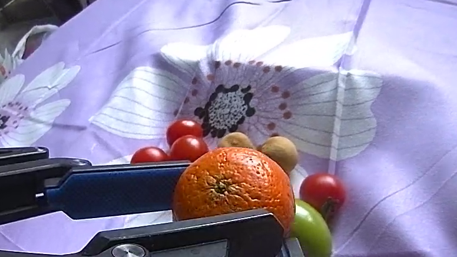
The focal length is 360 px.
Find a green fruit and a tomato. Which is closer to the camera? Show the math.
Green fruit: pixel (314, 236), depth ≈ 18.1 cm
Tomato: pixel (320, 191), depth ≈ 20.5 cm
Comparison: 18.1 < 20.5
Closer to the camera: green fruit
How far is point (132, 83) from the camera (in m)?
0.315
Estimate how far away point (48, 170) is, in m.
0.115
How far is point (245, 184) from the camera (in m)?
0.107
